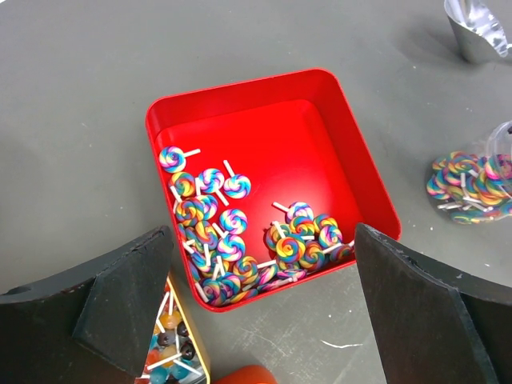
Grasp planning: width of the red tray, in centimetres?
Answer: 19.2
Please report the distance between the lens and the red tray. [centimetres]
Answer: 33.5
